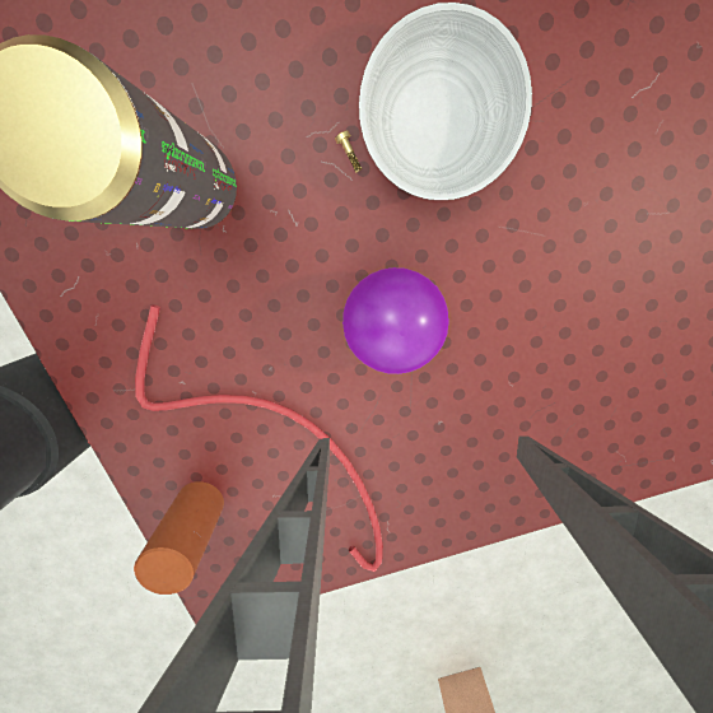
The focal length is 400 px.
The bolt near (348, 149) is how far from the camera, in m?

0.244 metres.

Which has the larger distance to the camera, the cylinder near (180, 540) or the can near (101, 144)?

The cylinder.

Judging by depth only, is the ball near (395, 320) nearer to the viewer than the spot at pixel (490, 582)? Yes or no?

Yes.

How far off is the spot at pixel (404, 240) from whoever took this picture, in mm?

267 millimetres.

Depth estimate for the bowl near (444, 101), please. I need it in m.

0.242 metres.

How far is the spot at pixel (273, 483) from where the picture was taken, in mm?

315 millimetres.

